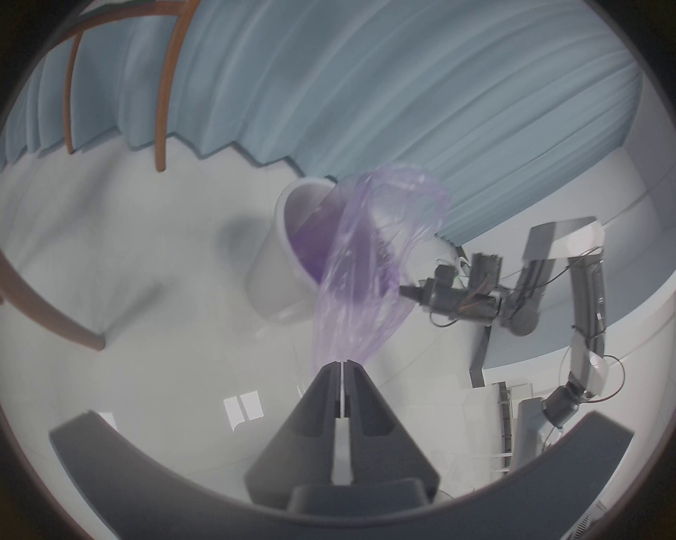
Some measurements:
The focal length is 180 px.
**Checking: how far is the spot at pixel (x=238, y=205) from my camera right now (inches)? Roughly is fine. Leave out the unit.**
17

**Checking: how far is the spot at pixel (x=440, y=351) from my camera right now (inches)? Roughly is fine. Leave out the unit.**
31

**Checking: how far is the spot at pixel (x=480, y=156) from my camera right now (inches)? Roughly is fine. Leave out the unit.**
25

**Checking: how far is the spot at pixel (x=222, y=135) from my camera right now (inches)? Roughly is fine. Leave out the unit.**
16

**Checking: how far is the spot at pixel (x=218, y=138) from my camera right now (inches)? Roughly is fine. Leave out the unit.**
15

**Checking: how far is the spot at pixel (x=272, y=170) from my camera right now (inches)? Roughly is fine. Leave out the unit.**
22

**What distance is there between the spot at pixel (x=480, y=156) and the spot at pixel (x=230, y=357) (inches)? Roughly is fine. Leave out the unit.**
45

